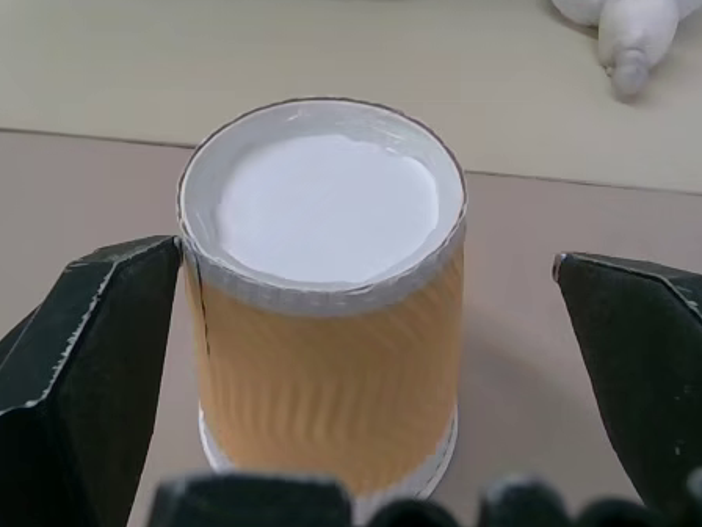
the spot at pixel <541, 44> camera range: 0.28 m
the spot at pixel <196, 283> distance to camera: 0.11 m
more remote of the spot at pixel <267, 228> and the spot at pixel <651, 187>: the spot at pixel <651, 187>
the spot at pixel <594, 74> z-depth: 0.26 m
